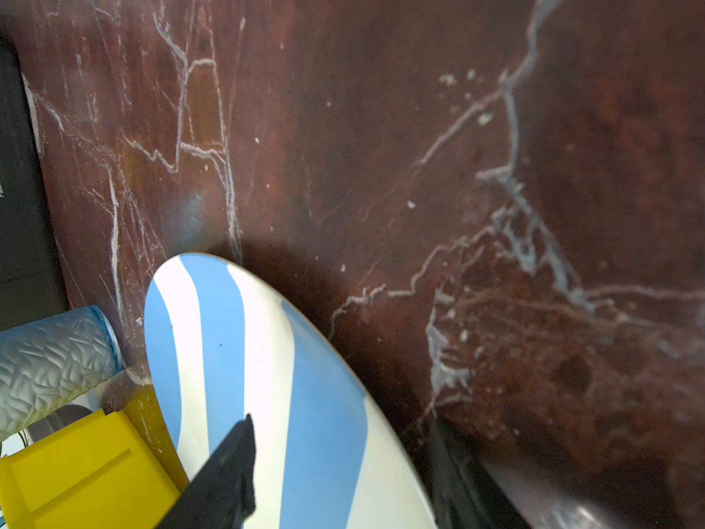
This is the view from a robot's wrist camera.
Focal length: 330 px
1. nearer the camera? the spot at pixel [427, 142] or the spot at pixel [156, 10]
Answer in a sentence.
When the spot at pixel [427, 142] and the spot at pixel [156, 10] are compared by distance to the camera, the closer is the spot at pixel [427, 142].
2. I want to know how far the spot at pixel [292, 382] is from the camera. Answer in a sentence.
The depth of the spot at pixel [292, 382] is 12.8 centimetres.
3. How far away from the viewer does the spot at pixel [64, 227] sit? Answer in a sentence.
The spot at pixel [64, 227] sits 29.2 centimetres from the camera.
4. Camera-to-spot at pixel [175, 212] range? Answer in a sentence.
The camera depth at the spot at pixel [175, 212] is 15.7 centimetres.
